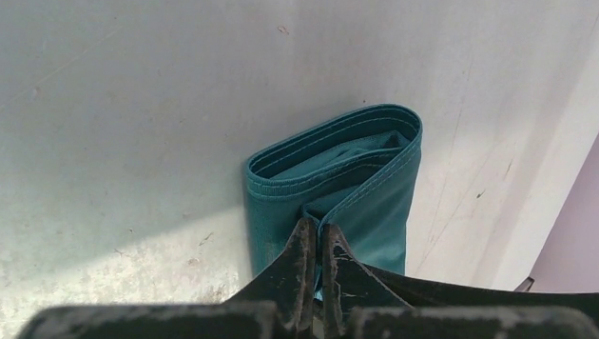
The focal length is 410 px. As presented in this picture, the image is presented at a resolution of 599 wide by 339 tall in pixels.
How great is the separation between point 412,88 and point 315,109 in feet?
0.200

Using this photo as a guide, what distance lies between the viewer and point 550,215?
566 mm

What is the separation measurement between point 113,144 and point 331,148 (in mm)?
79

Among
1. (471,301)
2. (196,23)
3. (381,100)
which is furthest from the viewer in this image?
(381,100)

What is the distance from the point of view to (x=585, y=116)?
0.452 m

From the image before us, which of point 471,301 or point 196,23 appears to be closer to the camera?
point 196,23

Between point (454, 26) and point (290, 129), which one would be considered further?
point (454, 26)

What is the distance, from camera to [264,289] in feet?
0.283

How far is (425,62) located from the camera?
188 millimetres

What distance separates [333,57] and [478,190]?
8.47 inches

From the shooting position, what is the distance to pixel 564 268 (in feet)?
2.131

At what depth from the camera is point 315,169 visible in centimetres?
15.1

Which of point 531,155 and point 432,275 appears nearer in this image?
point 432,275

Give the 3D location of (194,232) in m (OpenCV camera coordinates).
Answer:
(-0.035, 0.021, 0.138)

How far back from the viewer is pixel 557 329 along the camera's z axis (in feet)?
0.102

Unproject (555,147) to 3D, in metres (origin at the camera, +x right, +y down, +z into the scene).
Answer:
(0.273, -0.024, 0.416)

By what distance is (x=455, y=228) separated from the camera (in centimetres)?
31.2

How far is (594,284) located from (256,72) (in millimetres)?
726

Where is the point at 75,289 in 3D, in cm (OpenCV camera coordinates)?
(-6.3, 3.4, 11.8)

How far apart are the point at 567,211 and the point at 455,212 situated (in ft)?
1.502

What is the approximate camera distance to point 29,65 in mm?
90

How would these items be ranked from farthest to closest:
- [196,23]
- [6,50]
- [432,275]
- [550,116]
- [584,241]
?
[584,241]
[550,116]
[432,275]
[196,23]
[6,50]

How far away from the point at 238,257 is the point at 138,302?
0.125 ft
